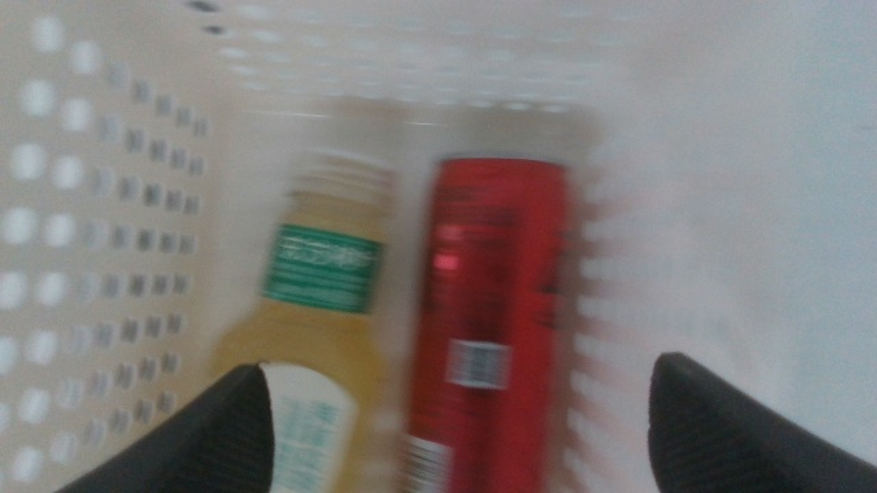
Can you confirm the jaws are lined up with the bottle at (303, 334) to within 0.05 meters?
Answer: No.
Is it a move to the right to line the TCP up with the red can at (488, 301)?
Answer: Yes.
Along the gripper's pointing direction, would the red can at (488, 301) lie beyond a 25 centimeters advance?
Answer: No.
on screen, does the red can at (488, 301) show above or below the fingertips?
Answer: Above.
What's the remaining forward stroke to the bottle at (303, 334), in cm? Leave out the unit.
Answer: 10
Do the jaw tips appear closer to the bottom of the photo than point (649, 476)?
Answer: No.
